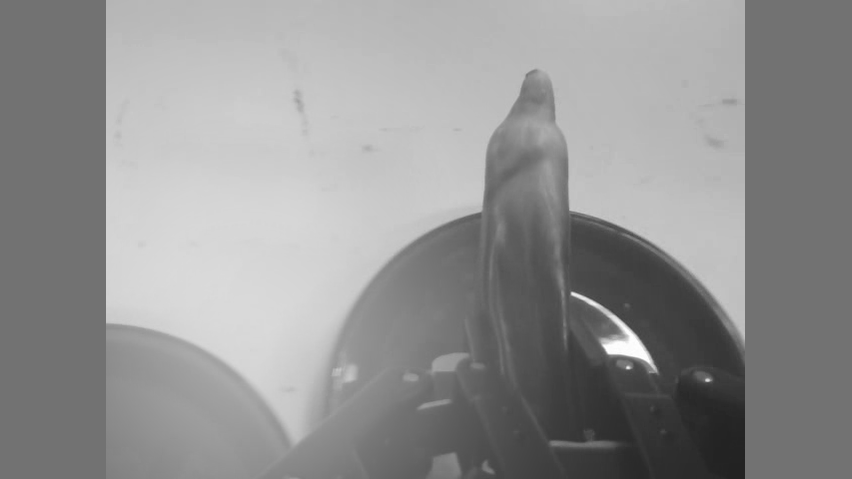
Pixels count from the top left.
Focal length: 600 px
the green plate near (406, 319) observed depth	0.333m
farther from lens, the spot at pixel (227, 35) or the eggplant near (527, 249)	The spot at pixel (227, 35)
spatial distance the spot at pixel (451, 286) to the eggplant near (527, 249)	0.183m
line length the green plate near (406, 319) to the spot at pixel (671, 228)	0.182m
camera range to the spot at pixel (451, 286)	0.347m
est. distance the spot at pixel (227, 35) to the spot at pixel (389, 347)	0.260m
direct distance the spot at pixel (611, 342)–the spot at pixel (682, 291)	0.048m
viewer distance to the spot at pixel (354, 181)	0.387m
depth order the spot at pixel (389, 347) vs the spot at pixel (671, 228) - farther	The spot at pixel (671, 228)
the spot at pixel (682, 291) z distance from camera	0.339m
